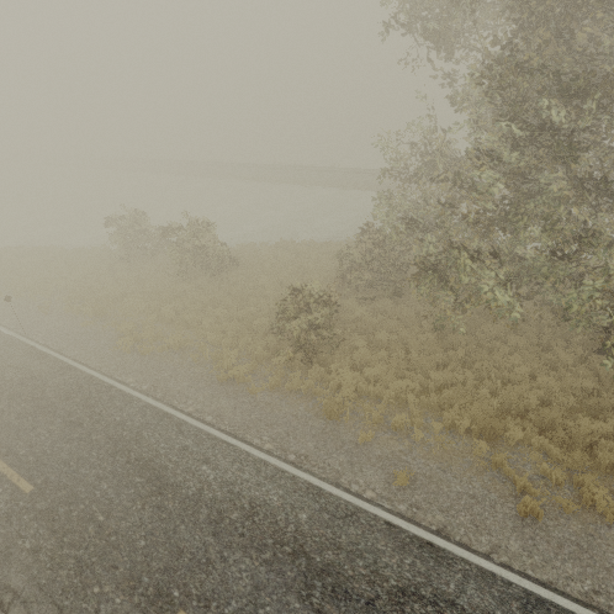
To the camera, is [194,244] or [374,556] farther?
[194,244]

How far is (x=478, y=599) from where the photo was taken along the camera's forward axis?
23.3 ft

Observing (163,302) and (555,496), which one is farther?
(163,302)

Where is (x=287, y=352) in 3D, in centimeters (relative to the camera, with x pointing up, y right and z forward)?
(-152, -65, 1331)

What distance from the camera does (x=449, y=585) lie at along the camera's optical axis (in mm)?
7340

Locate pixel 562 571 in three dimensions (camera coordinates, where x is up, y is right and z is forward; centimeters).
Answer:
(-506, 489, 760)

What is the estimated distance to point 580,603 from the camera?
23.1 ft

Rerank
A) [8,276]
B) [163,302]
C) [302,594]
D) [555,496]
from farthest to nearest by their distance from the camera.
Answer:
[8,276] > [163,302] > [555,496] > [302,594]

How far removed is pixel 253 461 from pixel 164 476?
86.3 inches

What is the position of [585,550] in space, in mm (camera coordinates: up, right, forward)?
(-4840, 5524, 7895)

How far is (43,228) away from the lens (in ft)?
108

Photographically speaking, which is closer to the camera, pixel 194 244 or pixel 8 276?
pixel 194 244

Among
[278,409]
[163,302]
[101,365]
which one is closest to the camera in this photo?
[278,409]

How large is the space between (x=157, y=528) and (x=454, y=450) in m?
7.30

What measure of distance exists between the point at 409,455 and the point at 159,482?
6258 mm

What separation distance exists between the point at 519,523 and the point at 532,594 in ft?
4.90

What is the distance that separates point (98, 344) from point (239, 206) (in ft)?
70.8

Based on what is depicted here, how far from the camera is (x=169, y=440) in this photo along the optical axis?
35.5 ft

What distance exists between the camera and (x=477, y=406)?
10745 millimetres

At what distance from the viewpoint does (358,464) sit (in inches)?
394

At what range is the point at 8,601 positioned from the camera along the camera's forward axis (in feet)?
24.7

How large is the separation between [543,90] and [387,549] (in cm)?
1012
